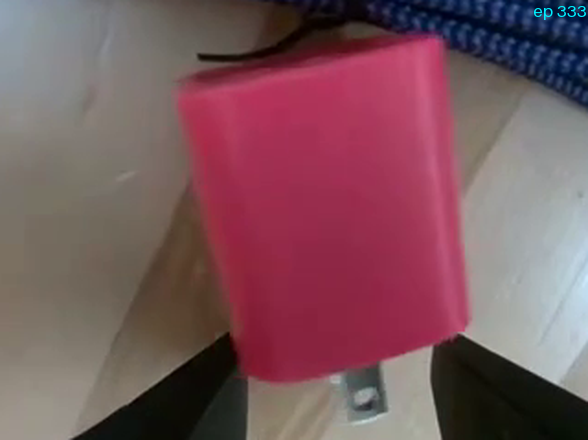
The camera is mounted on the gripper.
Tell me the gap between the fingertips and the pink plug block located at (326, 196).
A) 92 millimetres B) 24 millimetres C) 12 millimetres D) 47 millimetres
D)
